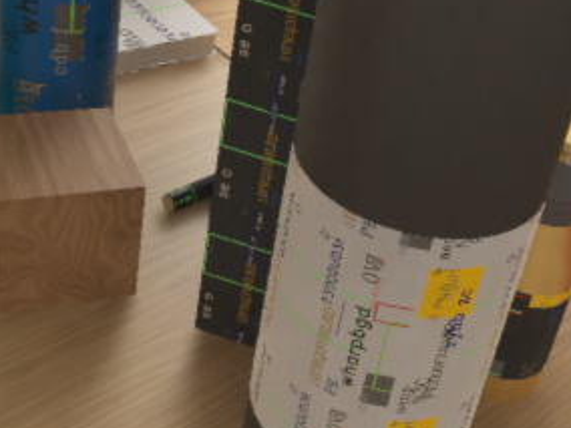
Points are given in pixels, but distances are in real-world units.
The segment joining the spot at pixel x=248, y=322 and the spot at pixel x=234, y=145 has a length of 9.0 cm.
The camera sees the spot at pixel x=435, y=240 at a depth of 37.9 cm.
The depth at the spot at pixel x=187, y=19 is 75.3 cm.
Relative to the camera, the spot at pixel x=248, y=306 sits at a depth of 53.8 cm.
